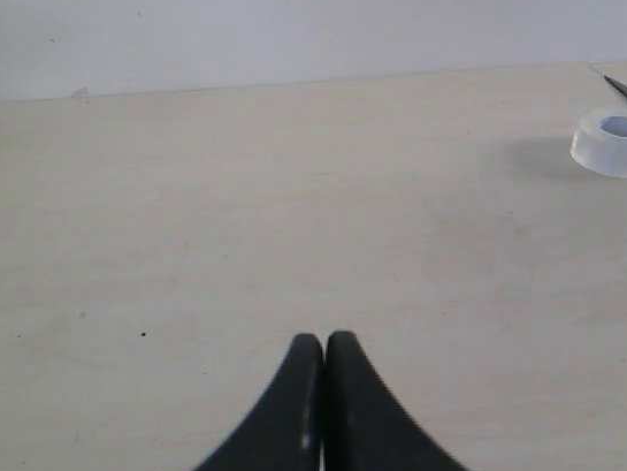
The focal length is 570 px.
[request] Need depth of the surface at x=535, y=136 from the camera. I need it in centimeters. Just the number.
[reply] 54.8
[request] What depth would a depth sensor at the camera report for the surface at x=152, y=62 in centimeters? Just the number.
[reply] 65.3
[request] Estimate the camera's range to the surface at x=142, y=417. I need it in centimeters. Just the number.
[reply] 31.7
[request] The surface at x=262, y=431 vs the surface at x=383, y=334, which is nearer the lens?
[reply] surface at x=262, y=431
[request] The surface at x=601, y=98 farther than the surface at x=16, y=366 by in centimeters? Just the number.
[reply] 25.6
